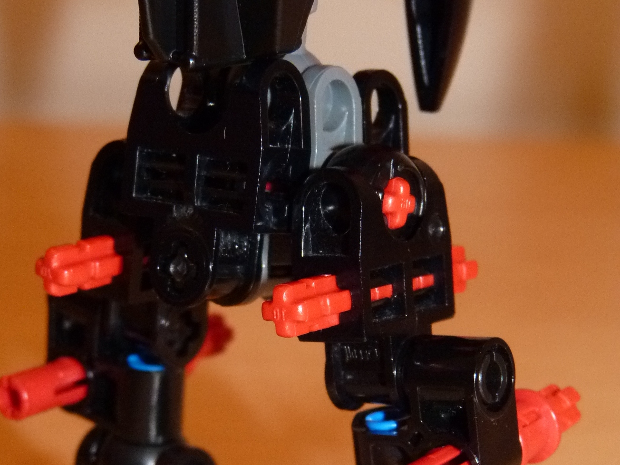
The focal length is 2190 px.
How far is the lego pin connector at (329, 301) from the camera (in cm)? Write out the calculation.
Opposite edges: (262, 316), (476, 262)
True size ≈ 2.1 cm
Size in the image = √((476 − 262)² + (316 − 262)²) = 221 px
Distance = focal length × true size / size in the image = 2190 × 2.1 / 221 = 20.8 cm
